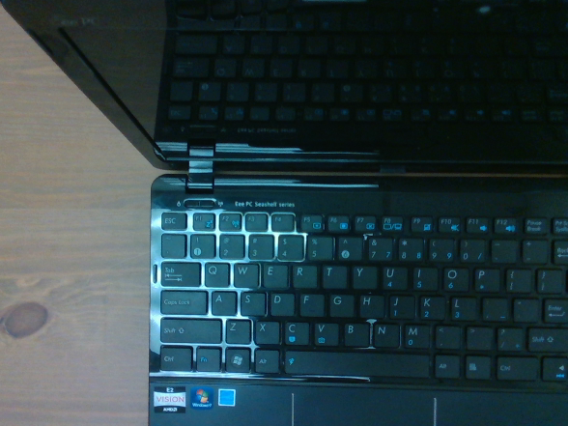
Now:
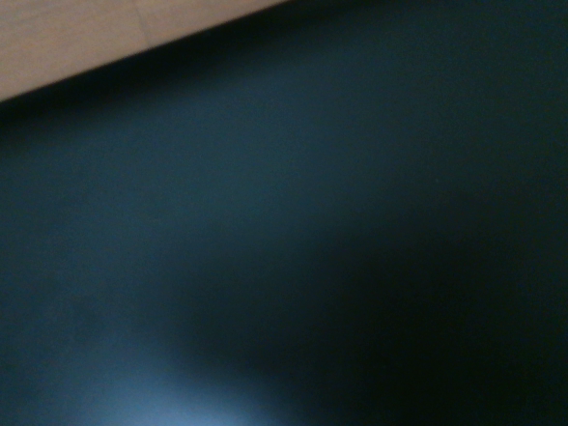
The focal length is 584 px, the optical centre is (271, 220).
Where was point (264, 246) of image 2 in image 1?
[312, 286]
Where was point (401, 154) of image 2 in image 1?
[397, 264]
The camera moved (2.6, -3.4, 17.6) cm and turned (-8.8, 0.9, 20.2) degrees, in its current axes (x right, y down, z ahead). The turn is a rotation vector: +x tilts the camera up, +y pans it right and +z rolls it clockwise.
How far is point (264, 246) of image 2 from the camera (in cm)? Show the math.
In image 1: (312, 286)
Lens distortion: small
Corrected for the turn = (312, 286) rotated by (8.8, -0.9, -20.2) degrees = (307, 181)
Shift in y = 181 − 246 = -65 px
Pixels from centre = 181 − 220 = -39 px
Depth = (focal length × move down − pixels from centre × move ahead) ÷ shift = (584 × (-3.4) − (-39) × 17.6) ÷ (-65) = (-1985.6 − (-686.4)) ÷ (-65) = -1299.2 ÷ (-65) = 20.0 cm
